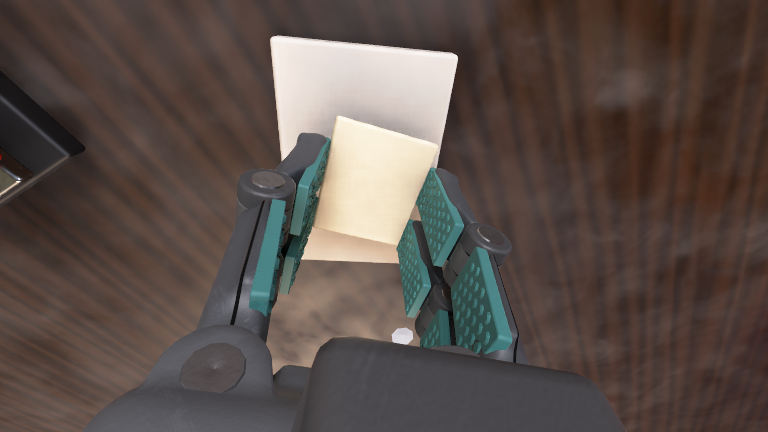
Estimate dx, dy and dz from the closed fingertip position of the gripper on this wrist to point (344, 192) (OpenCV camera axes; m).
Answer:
(-0.011, -0.012, 0.009)

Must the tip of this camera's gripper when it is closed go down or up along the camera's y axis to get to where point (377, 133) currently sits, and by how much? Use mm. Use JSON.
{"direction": "up", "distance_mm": 36}

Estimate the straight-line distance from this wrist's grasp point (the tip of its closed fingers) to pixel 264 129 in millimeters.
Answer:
72

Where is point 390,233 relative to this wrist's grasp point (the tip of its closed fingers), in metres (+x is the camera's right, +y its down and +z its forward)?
(0.011, 0.008, 0.023)

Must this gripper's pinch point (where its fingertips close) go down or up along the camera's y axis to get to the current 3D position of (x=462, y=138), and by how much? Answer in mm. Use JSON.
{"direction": "up", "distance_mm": 42}

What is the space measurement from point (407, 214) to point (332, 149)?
0.048 metres

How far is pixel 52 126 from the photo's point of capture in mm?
144

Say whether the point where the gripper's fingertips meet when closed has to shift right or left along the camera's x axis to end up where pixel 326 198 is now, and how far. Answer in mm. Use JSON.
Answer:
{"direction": "left", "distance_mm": 20}

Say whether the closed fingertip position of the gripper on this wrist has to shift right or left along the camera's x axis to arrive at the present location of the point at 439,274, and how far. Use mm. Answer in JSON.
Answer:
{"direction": "right", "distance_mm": 30}

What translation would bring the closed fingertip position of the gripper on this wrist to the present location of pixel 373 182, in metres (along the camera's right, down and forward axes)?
(0.003, -0.017, 0.007)

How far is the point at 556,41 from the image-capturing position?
140 millimetres

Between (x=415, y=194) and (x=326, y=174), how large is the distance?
4.3 cm

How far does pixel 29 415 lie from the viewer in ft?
0.967

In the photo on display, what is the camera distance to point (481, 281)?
0.277 feet

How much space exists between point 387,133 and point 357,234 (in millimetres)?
55

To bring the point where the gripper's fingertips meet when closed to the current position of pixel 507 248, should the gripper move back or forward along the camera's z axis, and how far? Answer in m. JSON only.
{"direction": "back", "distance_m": 0.037}

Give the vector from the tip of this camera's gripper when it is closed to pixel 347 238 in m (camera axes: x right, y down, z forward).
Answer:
(-0.014, 0.012, 0.047)

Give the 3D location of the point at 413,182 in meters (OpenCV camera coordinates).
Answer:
(0.014, -0.016, 0.144)

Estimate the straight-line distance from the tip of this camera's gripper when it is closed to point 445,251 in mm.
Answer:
41

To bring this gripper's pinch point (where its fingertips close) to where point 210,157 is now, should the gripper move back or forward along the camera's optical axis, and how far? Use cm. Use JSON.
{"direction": "forward", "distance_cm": 2.7}
